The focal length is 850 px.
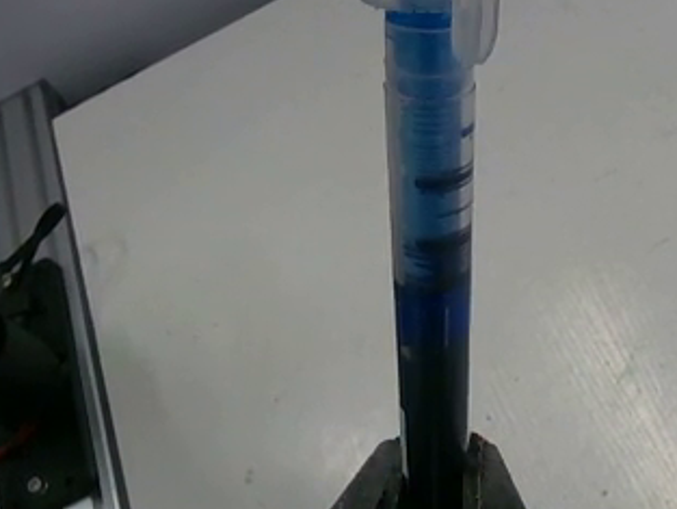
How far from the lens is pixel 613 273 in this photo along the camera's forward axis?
51.4cm

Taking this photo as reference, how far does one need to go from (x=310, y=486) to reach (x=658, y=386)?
220mm

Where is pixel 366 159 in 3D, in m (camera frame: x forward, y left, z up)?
(0.636, -0.022, 0.068)

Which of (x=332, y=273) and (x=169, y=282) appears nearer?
(x=332, y=273)

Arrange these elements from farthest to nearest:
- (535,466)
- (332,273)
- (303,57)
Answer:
(303,57) → (332,273) → (535,466)

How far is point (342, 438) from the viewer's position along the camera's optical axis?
1.741ft

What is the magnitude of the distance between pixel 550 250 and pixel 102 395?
0.327 meters

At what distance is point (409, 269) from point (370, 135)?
1.813ft

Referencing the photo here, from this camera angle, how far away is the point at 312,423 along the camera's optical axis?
54.4cm

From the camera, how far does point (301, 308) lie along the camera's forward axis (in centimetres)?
59.3

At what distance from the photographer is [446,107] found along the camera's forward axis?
9.0 centimetres

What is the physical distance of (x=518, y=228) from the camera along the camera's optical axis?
1.828 ft

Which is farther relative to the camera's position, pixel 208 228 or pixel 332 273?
pixel 208 228

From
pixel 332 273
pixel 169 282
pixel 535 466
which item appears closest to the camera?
pixel 535 466

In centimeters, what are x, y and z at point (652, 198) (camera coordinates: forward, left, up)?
(53.0, -20.0, 3.7)

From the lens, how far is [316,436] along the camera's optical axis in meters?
0.539

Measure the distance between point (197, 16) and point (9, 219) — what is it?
23.9 cm

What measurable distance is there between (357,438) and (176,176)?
11.04 inches

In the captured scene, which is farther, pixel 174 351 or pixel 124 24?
pixel 124 24

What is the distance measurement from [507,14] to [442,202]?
1.959 ft

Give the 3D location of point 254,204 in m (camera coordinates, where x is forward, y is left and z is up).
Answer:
(0.655, 0.060, 0.035)

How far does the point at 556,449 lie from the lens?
18.61 inches

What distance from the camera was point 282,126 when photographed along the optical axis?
2.245 feet
